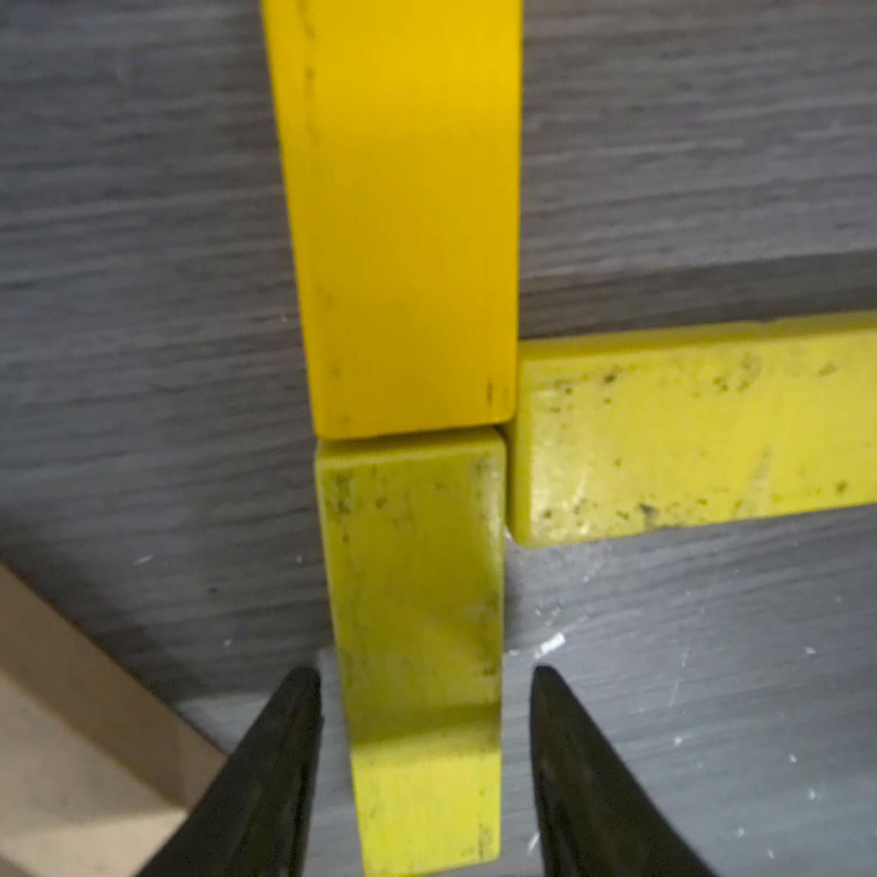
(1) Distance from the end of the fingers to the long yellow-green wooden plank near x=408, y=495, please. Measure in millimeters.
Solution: 47 mm.
